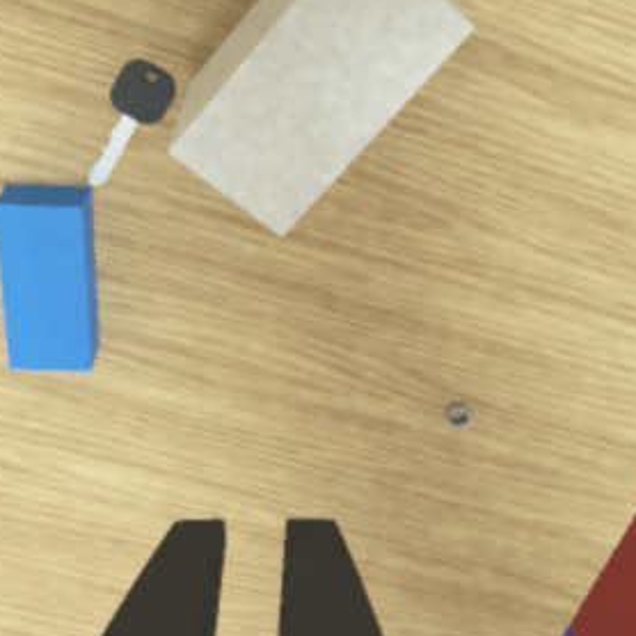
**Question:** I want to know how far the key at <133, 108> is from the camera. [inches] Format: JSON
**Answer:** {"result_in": 13.4}

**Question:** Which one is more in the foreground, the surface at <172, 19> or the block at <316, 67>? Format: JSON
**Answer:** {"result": "block at <316, 67>"}

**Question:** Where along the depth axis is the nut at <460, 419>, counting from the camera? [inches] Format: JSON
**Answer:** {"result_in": 16.2}

